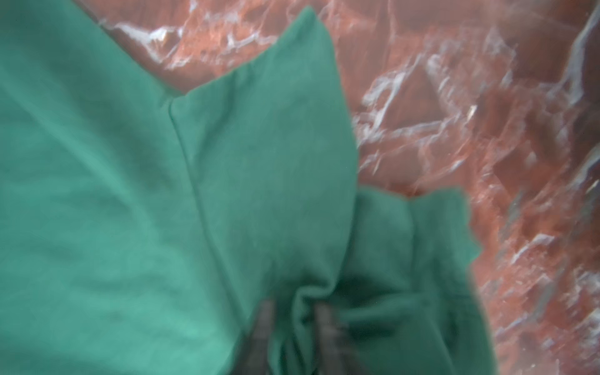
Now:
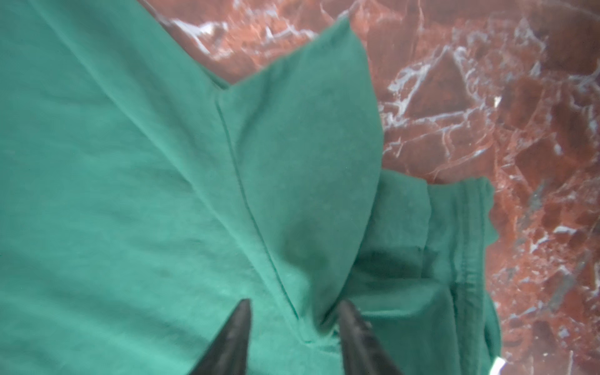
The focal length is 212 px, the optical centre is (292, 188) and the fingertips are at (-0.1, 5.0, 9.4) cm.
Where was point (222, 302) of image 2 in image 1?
[188, 345]
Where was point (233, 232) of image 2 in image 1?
[197, 264]
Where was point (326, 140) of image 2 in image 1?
[300, 151]
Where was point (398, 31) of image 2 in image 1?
[370, 38]
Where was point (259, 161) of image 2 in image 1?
[224, 179]
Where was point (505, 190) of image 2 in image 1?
[485, 200]
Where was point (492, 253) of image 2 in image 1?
[477, 266]
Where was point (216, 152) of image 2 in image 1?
[169, 169]
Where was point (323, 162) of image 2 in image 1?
[300, 176]
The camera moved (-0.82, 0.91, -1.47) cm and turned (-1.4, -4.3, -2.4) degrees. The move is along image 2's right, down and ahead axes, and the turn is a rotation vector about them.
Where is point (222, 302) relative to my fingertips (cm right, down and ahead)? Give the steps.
Same point in image 1: (188, 345)
Lens distortion: small
With the camera's turn undone = (188, 345) rotated by (1.4, 4.3, 2.4) degrees = (203, 328)
Disparity in y = 328 − 302 = 26 px
Pixels from centre = 328 − 188 = 140 px
Depth = (focal length × move down − pixels from centre × move ahead) ÷ disparity = (212 × 0.91 − 140 × (-1.47)) ÷ 26 = (192.92 − (-205.8)) ÷ 26 = 398.72 ÷ 26 = 15.3 cm
Right of the camera ≈ -5.1 cm
Down from the camera ≈ 7.7 cm
From the fingertips = (right, down, depth) − fingertips = (-5.1, 7.7, 15.3) − (-0.1, 5.0, 9.4) = (-5.0, 2.7, 5.9) cm
Between the fingers? no
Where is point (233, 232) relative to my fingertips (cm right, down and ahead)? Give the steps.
Same point in image 1: (197, 264)
Lens distortion: small
With the camera's turn undone = (197, 264) rotated by (1.4, 4.3, 2.4) degrees = (213, 252)
Disparity in x = 213 − 233 = -20 px
Pixels from centre = 213 − 292 = -79 px
Depth = (focal length × move right − pixels from centre × move ahead) ÷ disparity = (212 × (-0.82) − (-79) × (-1.47)) ÷ (-20) = (-173.84 − 116.13) ÷ (-20) = -289.97 ÷ (-20) = 14.5 cm
Right of the camera ≈ -4.0 cm
Down from the camera ≈ 2.8 cm
From the fingertips = (right, down, depth) − fingertips = (-4.0, 2.8, 14.5) − (-0.1, 5.0, 9.4) = (-3.9, -2.2, 5.1) cm
Between the fingers? no
